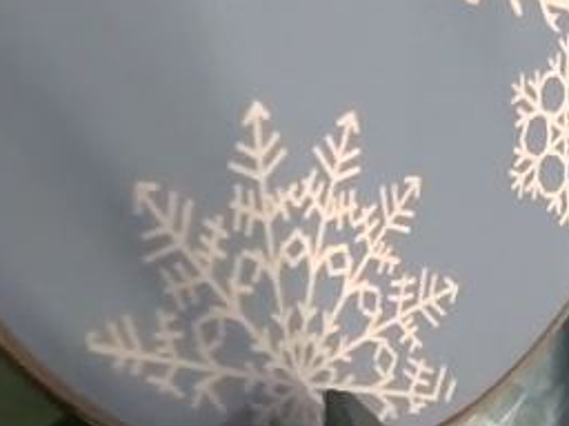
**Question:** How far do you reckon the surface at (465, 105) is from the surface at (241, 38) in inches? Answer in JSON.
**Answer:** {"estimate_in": 2.4}

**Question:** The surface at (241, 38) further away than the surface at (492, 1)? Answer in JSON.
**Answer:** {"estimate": false}

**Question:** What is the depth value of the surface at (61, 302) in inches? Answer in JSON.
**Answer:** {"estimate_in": 4.8}

